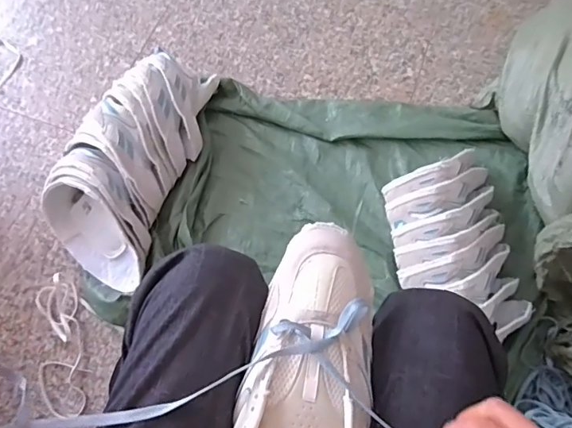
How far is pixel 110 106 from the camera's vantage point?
2.719 feet

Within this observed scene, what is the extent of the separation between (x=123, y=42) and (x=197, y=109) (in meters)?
0.32

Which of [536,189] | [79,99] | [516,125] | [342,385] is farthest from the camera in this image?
[79,99]

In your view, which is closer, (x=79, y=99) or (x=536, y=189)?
(x=536, y=189)

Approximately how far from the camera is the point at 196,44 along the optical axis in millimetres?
1051

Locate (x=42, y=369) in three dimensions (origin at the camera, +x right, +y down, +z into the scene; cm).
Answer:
(-41.1, 26.4, 77.4)

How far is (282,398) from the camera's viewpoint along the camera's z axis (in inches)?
14.19

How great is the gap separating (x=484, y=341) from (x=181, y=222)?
1.903ft

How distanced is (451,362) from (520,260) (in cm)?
57.0

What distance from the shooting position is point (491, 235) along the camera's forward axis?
0.77 meters

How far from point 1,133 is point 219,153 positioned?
0.46 metres

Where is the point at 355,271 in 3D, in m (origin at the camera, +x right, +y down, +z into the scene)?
(0.061, 0.051, 0.398)

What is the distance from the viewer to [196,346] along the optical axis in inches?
15.24

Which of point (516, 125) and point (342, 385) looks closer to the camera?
point (342, 385)

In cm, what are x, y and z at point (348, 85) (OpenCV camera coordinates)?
(14.1, -28.9, 100.8)

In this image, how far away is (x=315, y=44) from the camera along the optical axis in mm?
1049

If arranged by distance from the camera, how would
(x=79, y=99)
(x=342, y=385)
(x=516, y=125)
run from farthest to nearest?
(x=79, y=99), (x=516, y=125), (x=342, y=385)

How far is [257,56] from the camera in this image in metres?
1.03

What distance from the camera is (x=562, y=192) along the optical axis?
2.283ft

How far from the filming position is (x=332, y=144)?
3.067 ft

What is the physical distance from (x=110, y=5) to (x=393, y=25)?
680mm

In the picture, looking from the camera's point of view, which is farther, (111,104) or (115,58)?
(115,58)

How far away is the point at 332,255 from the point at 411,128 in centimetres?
60.0
